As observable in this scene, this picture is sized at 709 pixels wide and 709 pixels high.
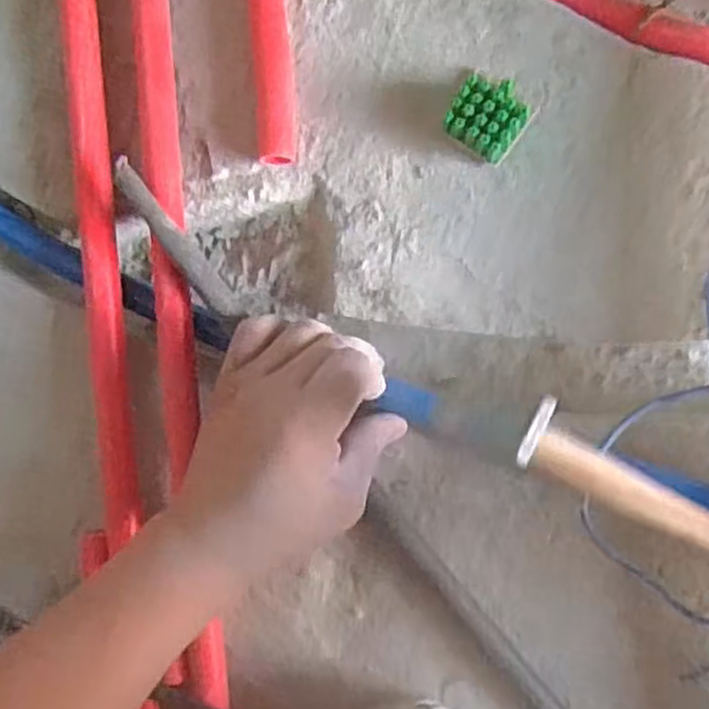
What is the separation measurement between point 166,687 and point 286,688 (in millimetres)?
71

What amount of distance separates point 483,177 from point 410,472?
17.4cm

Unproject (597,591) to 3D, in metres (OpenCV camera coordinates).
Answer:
(0.137, 0.133, 0.446)

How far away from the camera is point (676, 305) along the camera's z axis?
438 millimetres

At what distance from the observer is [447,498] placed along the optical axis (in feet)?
1.490

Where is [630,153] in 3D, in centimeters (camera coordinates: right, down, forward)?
(15.3, -11.2, 43.1)

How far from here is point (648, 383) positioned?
469 mm

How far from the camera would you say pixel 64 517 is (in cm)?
48.0

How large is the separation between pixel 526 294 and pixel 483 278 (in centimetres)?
2.6

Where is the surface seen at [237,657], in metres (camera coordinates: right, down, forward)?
(-0.070, 0.180, 0.468)

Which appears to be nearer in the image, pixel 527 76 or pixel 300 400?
pixel 300 400

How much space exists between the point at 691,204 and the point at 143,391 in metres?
0.331

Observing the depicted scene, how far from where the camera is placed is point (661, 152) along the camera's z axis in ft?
1.406

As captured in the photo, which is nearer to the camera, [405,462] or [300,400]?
[300,400]

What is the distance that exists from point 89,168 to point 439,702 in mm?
366

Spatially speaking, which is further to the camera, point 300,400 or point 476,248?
point 476,248

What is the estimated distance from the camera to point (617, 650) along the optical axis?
1.469 ft

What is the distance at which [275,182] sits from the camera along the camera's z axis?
44.9 cm

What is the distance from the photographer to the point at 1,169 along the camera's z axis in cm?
46.8

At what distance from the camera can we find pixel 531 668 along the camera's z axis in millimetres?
449

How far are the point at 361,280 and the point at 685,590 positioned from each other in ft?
0.829
